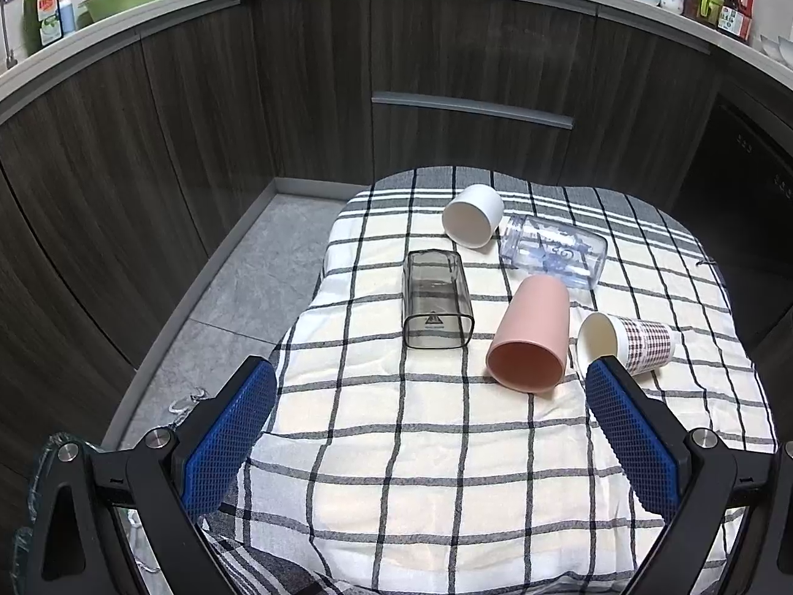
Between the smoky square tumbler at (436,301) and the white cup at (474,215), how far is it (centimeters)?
11.5 centimeters
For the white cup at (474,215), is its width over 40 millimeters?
yes
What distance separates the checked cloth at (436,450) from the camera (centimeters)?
29.1 centimeters
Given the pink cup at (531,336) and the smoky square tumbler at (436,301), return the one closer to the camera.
the pink cup
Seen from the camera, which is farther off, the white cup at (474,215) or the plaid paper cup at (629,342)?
the white cup
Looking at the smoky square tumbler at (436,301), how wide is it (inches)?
2.9 inches
